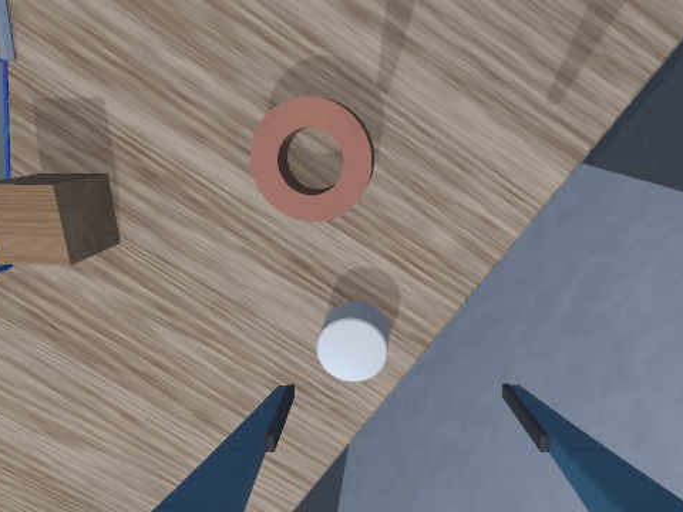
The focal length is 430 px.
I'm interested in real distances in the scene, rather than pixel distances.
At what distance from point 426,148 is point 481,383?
67.4 cm

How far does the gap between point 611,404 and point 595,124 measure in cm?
42.4

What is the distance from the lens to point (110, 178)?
0.245 meters

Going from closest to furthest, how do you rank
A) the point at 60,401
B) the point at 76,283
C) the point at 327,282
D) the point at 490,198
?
the point at 490,198 → the point at 327,282 → the point at 76,283 → the point at 60,401

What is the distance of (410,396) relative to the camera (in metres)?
1.056

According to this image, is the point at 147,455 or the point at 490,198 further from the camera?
the point at 147,455

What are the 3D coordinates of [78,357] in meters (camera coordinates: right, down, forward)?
(-0.169, 0.066, 0.287)

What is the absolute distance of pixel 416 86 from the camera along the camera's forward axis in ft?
0.683

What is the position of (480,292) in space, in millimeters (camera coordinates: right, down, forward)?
(336, 87, 1036)

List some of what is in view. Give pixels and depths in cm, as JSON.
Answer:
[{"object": "cylinder", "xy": [353, 342], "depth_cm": 22.9}, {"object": "cube", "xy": [49, 218], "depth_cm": 21.3}]

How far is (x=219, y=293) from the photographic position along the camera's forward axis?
0.258 meters

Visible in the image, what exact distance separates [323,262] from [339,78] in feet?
0.314

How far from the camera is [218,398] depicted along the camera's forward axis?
28.2 centimetres

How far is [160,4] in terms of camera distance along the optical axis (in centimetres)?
21.3

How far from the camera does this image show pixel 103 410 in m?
0.298

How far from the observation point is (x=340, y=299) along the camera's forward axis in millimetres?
249

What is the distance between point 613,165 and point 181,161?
3.598ft
